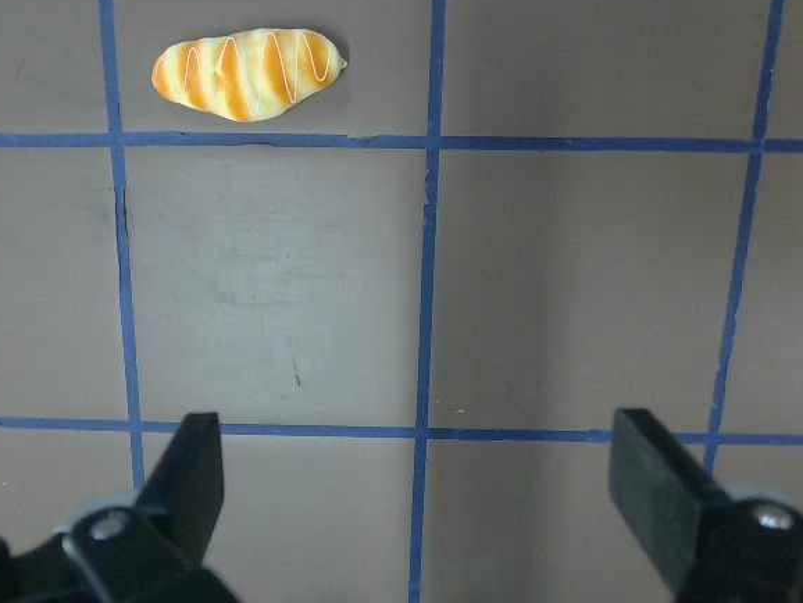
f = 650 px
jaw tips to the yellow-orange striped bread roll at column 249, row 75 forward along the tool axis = 311 millimeters
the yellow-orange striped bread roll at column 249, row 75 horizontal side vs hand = left
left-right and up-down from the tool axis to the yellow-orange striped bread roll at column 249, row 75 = left 101 millimeters, then up 108 millimeters
